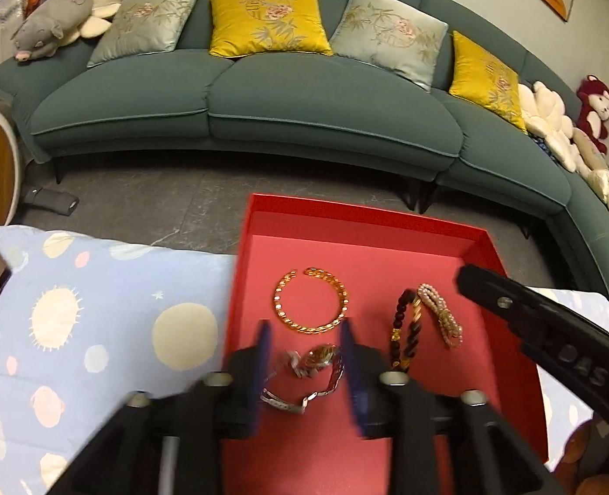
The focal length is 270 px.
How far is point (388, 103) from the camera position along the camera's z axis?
0.62m

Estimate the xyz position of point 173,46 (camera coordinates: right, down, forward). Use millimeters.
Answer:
(-459, -717, 678)

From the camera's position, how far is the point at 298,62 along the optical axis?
2.227ft

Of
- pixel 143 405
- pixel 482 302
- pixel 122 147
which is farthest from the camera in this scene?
pixel 122 147

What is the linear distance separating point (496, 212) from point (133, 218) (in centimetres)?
152.1

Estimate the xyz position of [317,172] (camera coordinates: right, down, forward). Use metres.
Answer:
(0.046, -0.276, 0.976)

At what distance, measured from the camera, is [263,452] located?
5.34 inches

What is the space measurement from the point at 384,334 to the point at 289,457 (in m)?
0.12

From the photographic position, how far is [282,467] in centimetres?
13.1

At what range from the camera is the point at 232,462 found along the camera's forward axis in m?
0.13

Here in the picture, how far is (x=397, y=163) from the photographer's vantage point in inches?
28.73

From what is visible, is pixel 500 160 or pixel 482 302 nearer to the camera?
pixel 482 302

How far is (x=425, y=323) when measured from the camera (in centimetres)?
21.7

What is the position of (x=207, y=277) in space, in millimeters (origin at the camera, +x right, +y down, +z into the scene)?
(-80, 24, 212)

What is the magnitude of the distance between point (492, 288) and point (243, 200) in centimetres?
79.3

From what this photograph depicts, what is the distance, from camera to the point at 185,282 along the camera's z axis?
205 mm

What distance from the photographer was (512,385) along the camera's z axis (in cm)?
16.4

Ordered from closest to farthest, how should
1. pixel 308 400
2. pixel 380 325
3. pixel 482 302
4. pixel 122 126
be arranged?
pixel 482 302, pixel 308 400, pixel 380 325, pixel 122 126

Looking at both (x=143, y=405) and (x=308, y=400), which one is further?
(x=308, y=400)

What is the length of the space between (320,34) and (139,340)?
1040mm

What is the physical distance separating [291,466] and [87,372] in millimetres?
165

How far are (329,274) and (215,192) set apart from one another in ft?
2.36

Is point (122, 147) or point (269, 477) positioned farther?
point (122, 147)
